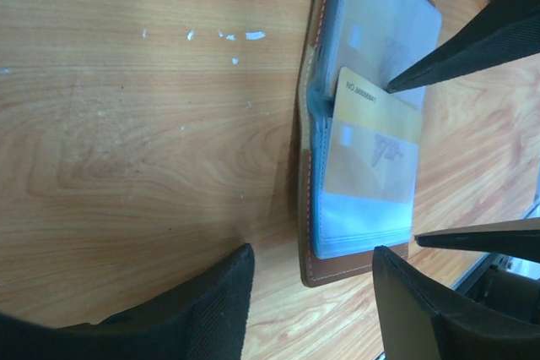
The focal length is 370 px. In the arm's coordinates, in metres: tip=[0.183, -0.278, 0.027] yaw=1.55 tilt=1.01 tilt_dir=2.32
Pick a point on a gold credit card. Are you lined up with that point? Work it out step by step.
Gold credit card: pixel (372, 160)
Spot straight below the gripper: (300, 248)
Offset right in the image ≈ 0.049 m
Offset up in the image ≈ 0.033 m
Image right, in the arm's axes = (cos(yaw), sin(yaw)) = (cos(1.55), sin(1.55)) = (0.021, 1.000)
Image up, in the arm's axes = (-sin(yaw), cos(yaw)) = (-1.000, 0.021)
Move = offset right × image right + offset up × image up = 0.049 × (0.021, 1.000) + 0.033 × (-1.000, 0.021) = (-0.032, 0.050) m
New position = tip + move = (0.183, -0.278) + (-0.032, 0.050) = (0.151, -0.228) m
Length of the move = √((-0.032)² + 0.050²) = 0.059 m
Lined up (within 0.02 m)? 0.059 ≥ 0.02, so no
